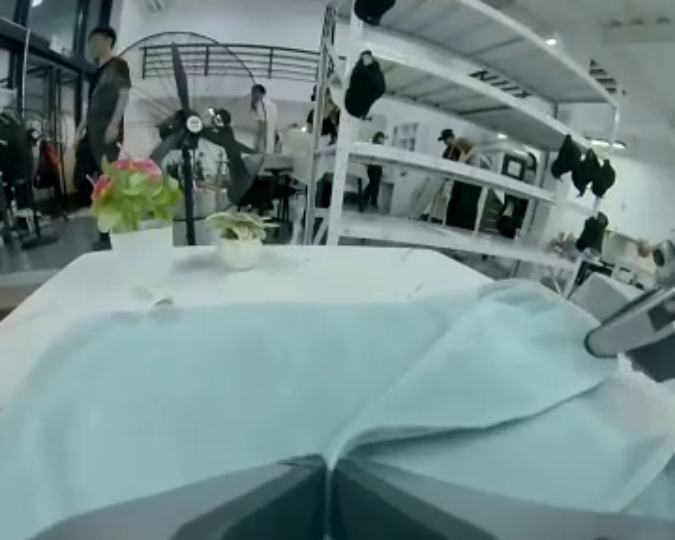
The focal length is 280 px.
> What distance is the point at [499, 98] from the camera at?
About 127.5 cm.
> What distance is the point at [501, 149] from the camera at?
About 156.2 cm.
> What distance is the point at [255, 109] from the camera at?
About 125.6 cm.
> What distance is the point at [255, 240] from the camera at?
About 37.1 cm.
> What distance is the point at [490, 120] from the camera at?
About 175.1 cm.
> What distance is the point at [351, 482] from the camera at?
About 7.9 cm.
